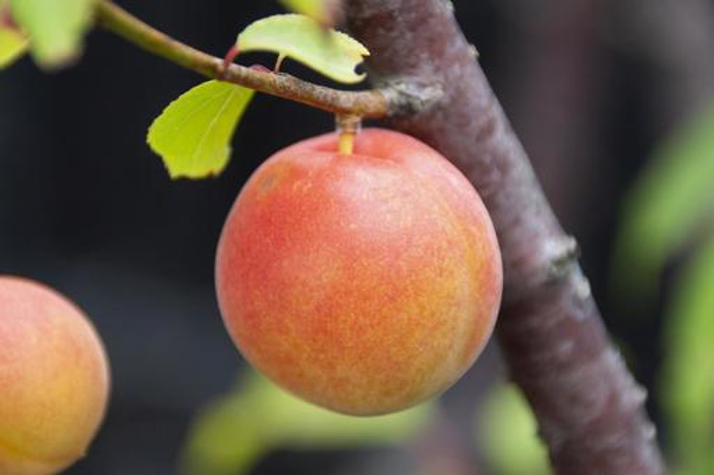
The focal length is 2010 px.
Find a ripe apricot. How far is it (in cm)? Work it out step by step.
Location: (361, 271)
Opposite edges: (229, 215), (489, 330)
Span in pixels = √((489 - 229)² + (330 - 215)²) = 284 px
Actual span ≈ 4.8 cm
Distance from the camera = focal length · actual span / span in pixels = 2010 · 4.8 / 284 = 34.0 cm
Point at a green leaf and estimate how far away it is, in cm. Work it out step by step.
Location: (306, 45)
Opposite edges: (243, 30), (361, 62)
Span in pixels = √((361 - 243)² + (62 - 30)²) = 122 px
Actual span ≈ 1.9 cm
Distance from the camera = focal length · actual span / span in pixels = 2010 · 1.9 / 122 = 31.3 cm
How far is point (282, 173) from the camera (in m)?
0.349
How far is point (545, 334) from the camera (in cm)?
39.5
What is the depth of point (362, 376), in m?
0.342
